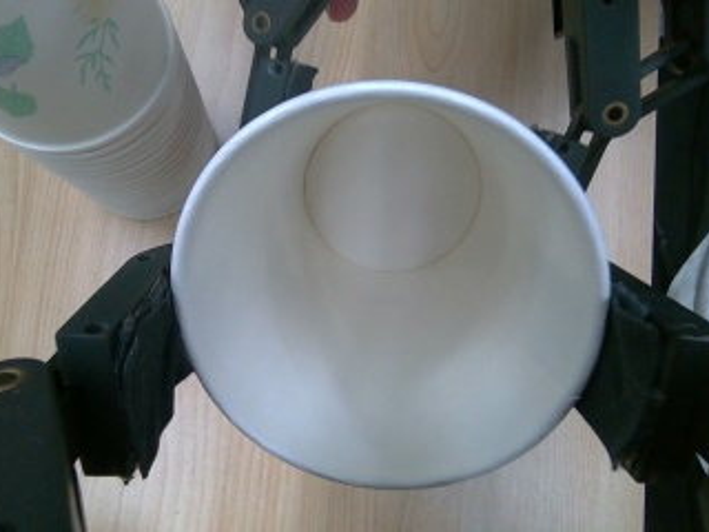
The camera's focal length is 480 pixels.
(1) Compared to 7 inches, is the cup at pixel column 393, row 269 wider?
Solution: No.
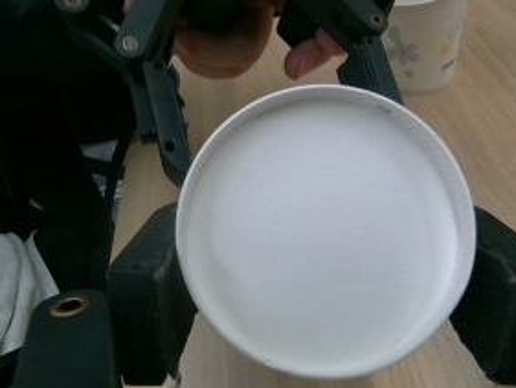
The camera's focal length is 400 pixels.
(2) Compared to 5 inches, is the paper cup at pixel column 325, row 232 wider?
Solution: No.
